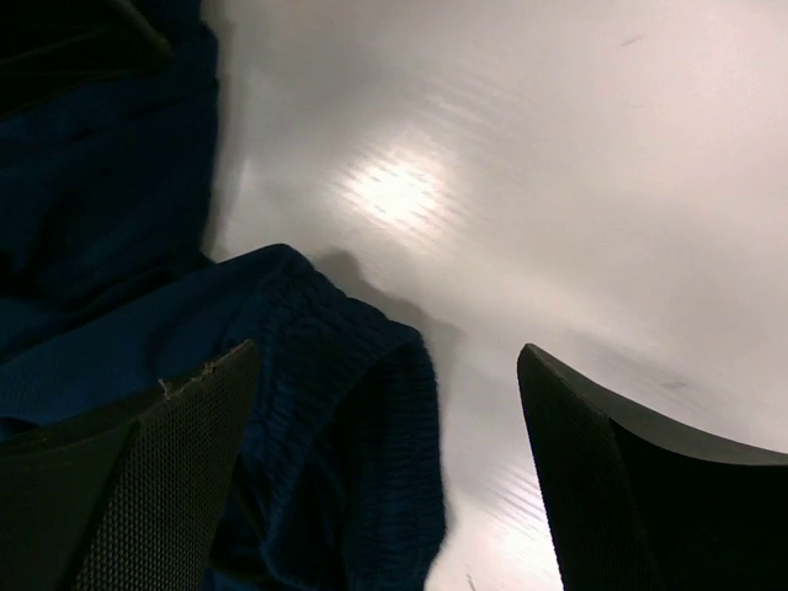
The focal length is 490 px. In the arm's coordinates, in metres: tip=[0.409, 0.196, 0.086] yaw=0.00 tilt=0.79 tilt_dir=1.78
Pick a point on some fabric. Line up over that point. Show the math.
Fabric: pixel (105, 166)
Where the gripper would land: (425, 319)
Offset right in the picture ≈ -0.132 m
Offset up in the picture ≈ 0.067 m
Picture right, in the arm's axes = (cos(yaw), sin(yaw)) = (cos(0.00), sin(0.00)) = (1.000, 0.000)
Picture up, in the arm's axes = (-sin(yaw), cos(yaw)) = (0.000, 1.000)
Move = offset right · picture right + offset up · picture up = -0.132 · (1.000, 0.000) + 0.067 · (0.000, 1.000) = (-0.132, 0.067) m
New position = tip + move = (0.409, 0.196) + (-0.132, 0.067) = (0.277, 0.263) m
Length of the move = √((-0.132)² + 0.067²) = 0.148 m
Lined up to begin with (within 0.02 m)? 0.148 ≥ 0.02, so no
